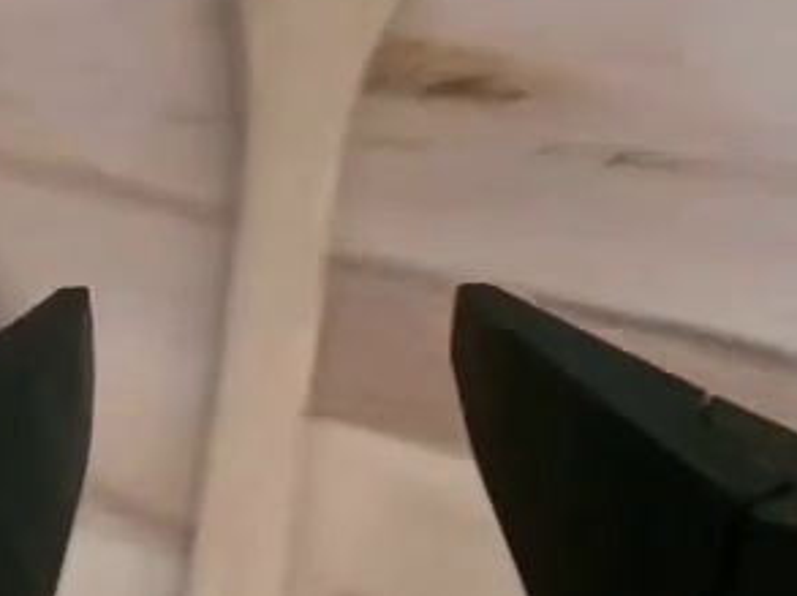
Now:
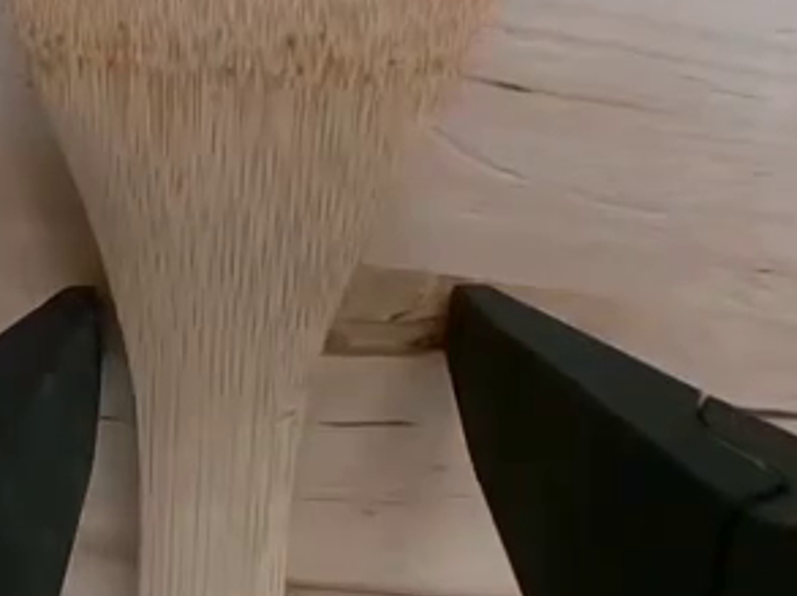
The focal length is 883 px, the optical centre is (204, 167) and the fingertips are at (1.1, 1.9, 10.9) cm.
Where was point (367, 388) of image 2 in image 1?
[396, 118]
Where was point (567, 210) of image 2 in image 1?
[534, 4]
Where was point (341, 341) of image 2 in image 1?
[381, 83]
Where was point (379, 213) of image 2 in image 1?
out of view
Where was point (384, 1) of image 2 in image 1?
out of view
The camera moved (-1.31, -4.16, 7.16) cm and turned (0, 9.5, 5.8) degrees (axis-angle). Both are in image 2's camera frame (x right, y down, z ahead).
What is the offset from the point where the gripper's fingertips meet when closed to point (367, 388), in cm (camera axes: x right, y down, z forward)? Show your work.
Match in image 1: (396, 118)
Lens distortion: small
With the camera's turn undone = (396, 118) rotated by (0, -9.5, -5.8) degrees = (241, 108)
Shift in y = 108 - 388 = -280 px
Pixels from centre = 108 - 167 = -59 px
Depth = (focal length * move down - pixels from centre * move ahead) / shift = (883 * (-4.16) - (-59) * 7.16) / (-280) = (-3673.28 - (-422.44)) / (-280) = -3250.84 / (-280) = 11.6 cm
Right of the camera = (x - centre x) * depth / focal length = (367 - 204) * 11.6 / 883 = 2.1 cm
Down from the camera = (y - centre y) * depth / focal length = (388 - 167) * 11.6 / 883 = 2.9 cm
Offset = (right, down, depth) - fingertips = (2.1, 2.9, 11.6) - (1.1, 1.9, 10.9) = (1.0, 1.0, 0.7) cm
Between the fingers? maybe
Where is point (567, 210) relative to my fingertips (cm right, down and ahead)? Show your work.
Match in image 1: (534, 4)
Lens distortion: small
With the camera's turn undone = (534, 4) rotated by (0, -9.5, -5.8) degrees = (359, -13)
Shift in y = -13 - 210 = -223 px
Pixels from centre = -13 - 167 = -180 px
Depth = (focal length * move down - pixels from centre * move ahead) / shift = (883 * (-4.16) - (-180) * 7.16) / (-223) = (-3673.28 - (-1288.8)) / (-223) = -2384.48 / (-223) = 10.7 cm
Right of the camera = (x - centre x) * depth / focal length = (567 - 204) * 10.7 / 883 = 4.4 cm
Down from the camera = (y - centre y) * depth / focal length = (210 - 167) * 10.7 / 883 = 0.5 cm
Offset = (right, down, depth) - fingertips = (4.4, 0.5, 10.7) - (1.1, 1.9, 10.9) = (3.3, -1.4, -0.2) cm
Between the fingers? maybe
